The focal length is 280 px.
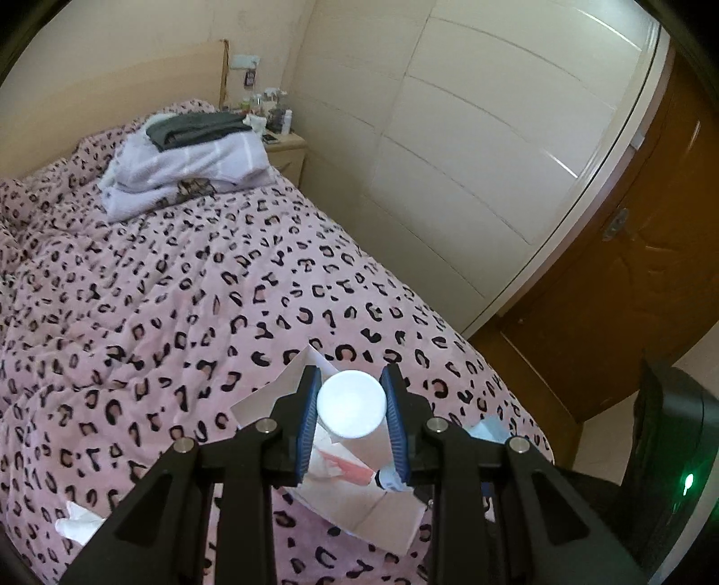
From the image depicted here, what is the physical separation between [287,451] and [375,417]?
0.038 meters

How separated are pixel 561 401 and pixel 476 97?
1.684 meters

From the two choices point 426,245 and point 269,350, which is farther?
point 426,245

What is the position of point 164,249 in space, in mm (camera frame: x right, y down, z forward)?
(-419, -115, 507)

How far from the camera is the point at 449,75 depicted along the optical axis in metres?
0.698

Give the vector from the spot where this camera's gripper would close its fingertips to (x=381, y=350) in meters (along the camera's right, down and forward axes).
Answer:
(0.054, 0.054, 0.360)

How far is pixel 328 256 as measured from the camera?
623 mm

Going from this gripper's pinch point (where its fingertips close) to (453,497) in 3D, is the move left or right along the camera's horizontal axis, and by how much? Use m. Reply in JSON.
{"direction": "right", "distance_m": 0.024}

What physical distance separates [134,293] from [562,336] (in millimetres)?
1748

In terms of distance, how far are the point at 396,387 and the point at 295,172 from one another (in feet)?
5.288

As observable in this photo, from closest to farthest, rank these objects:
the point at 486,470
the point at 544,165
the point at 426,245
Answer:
the point at 486,470, the point at 544,165, the point at 426,245

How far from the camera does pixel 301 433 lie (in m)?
0.079

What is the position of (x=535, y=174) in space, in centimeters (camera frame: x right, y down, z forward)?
(58.6, -40.3, 66.9)

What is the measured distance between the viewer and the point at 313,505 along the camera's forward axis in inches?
11.76

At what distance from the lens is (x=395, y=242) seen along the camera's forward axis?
1.240 meters

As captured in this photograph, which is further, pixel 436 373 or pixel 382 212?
pixel 382 212

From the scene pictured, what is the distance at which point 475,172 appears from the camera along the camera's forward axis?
2.709 feet

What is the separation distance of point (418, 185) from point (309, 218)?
556 millimetres

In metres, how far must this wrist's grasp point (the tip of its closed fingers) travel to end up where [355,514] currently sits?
0.317

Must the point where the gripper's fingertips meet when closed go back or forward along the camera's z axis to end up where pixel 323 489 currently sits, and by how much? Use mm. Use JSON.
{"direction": "forward", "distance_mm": 188}

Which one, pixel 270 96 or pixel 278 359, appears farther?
pixel 270 96

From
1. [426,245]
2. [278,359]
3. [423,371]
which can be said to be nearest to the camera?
[278,359]

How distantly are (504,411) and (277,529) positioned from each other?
0.490m

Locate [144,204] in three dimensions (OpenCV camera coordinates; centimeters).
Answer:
(-53.7, -25.0, 53.4)

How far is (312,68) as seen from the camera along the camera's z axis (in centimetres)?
110.1

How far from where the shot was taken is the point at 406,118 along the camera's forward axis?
91.5cm

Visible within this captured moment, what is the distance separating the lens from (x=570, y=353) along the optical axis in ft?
3.792
